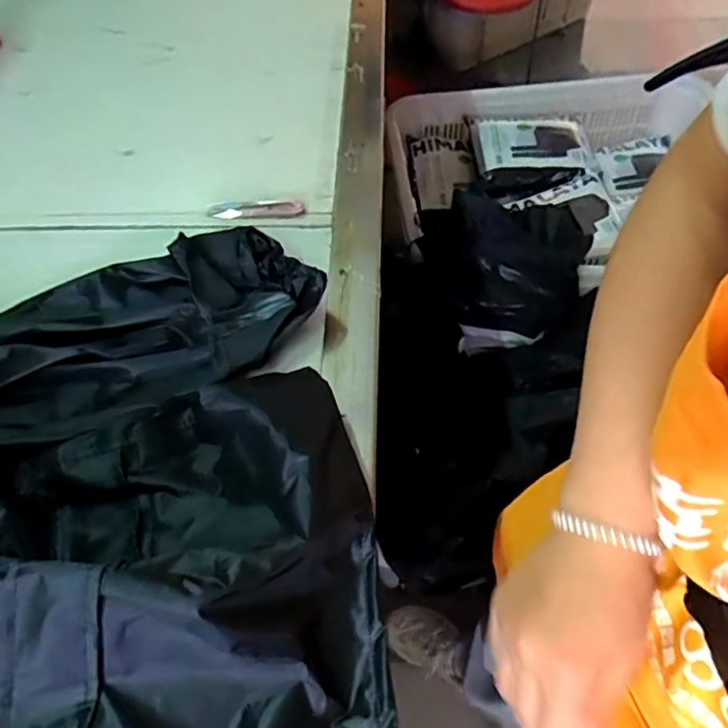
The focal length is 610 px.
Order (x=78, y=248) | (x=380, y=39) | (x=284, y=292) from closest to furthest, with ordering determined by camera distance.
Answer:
(x=284, y=292) < (x=78, y=248) < (x=380, y=39)

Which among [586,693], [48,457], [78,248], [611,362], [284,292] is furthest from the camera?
[78,248]

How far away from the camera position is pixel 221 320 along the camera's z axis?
1.748ft

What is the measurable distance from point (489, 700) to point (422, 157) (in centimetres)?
112.9

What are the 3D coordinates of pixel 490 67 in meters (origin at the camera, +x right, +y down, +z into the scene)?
(0.450, -1.053, 2.172)

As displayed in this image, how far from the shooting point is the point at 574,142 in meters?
1.419

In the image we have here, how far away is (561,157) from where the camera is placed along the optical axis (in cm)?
139.8

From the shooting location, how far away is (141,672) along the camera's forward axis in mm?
383

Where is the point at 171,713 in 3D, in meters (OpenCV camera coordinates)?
(-0.120, 0.218, 0.381)

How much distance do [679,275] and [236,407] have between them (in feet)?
1.030

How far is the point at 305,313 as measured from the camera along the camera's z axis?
533 mm

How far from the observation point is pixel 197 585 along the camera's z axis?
0.373 metres

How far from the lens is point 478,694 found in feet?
3.065

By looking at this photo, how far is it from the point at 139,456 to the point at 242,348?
0.396 feet

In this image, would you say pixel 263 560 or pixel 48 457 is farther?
pixel 48 457

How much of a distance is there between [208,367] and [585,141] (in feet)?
4.090

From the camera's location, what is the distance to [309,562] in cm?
41.1

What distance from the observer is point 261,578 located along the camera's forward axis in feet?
1.268

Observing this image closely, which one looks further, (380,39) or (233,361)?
(380,39)

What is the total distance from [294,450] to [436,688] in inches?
32.53

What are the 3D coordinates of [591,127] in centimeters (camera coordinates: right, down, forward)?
(57.7, -59.9, 154.9)

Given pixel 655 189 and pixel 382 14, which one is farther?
pixel 382 14

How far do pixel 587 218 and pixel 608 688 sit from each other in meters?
1.161
